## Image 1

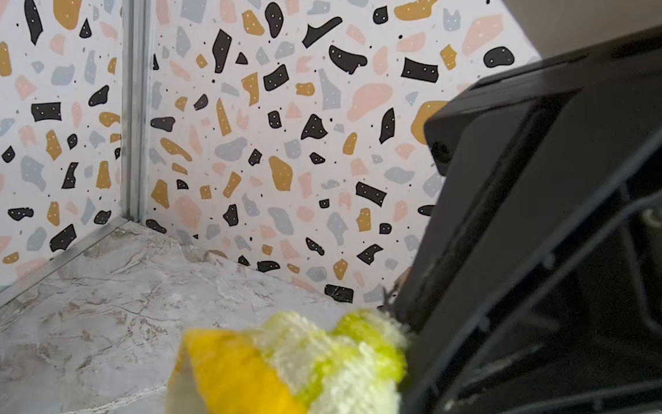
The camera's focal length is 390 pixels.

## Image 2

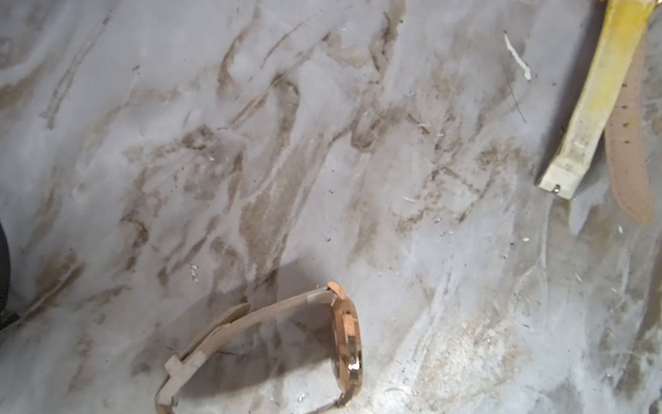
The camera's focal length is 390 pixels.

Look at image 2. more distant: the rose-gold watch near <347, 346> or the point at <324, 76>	point at <324, 76>
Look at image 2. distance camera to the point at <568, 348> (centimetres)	16.9
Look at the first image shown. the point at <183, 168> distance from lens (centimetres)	71.5
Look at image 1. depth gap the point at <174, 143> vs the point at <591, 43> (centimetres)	59.3
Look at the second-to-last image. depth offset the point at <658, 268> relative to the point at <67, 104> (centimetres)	-44.5
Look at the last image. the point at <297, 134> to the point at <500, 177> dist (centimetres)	8.0
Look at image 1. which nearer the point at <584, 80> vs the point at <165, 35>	point at <584, 80>
